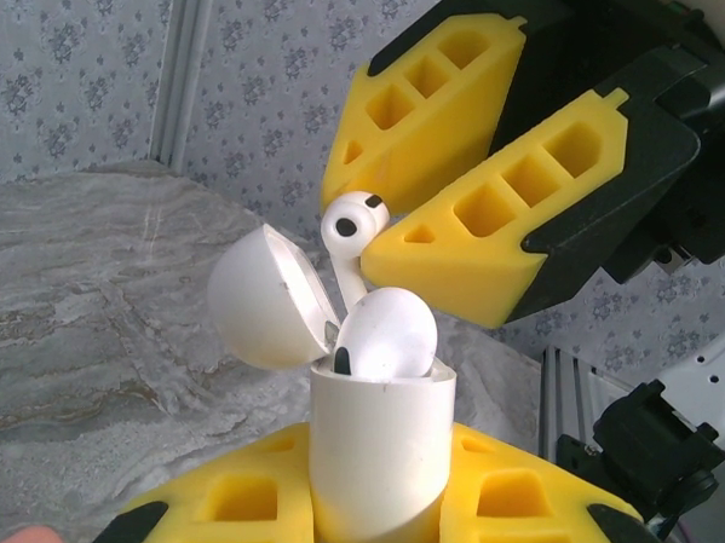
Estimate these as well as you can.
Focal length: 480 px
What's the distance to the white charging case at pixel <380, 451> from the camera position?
6.1 cm.
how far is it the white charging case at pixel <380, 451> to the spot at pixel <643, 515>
40.1 cm.
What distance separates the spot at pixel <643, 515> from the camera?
35.8 cm.
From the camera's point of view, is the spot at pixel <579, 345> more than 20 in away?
Yes.
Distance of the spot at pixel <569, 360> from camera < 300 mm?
No.
